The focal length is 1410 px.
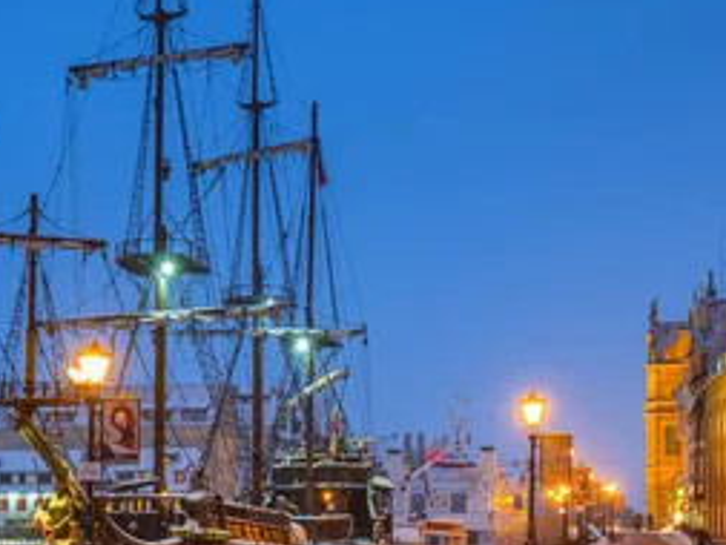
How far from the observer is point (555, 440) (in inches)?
1553

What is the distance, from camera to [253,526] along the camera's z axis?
4062cm

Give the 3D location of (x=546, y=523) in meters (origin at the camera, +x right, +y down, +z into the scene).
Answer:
(7.54, 10.39, 58.73)

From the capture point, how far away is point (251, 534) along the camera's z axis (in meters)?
40.3

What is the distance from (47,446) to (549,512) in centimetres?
3766

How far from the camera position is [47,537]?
35.8m

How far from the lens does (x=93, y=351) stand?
23.1 meters

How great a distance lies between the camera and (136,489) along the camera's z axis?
43.9 m

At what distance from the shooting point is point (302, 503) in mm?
55777

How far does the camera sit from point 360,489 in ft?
189

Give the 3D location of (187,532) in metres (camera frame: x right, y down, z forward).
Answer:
(-4.51, 6.70, 35.86)

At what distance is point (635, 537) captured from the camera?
63.4 feet

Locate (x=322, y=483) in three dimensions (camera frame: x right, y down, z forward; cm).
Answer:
(-162, 849, 5648)

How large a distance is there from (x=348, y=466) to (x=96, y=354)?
35.4 meters
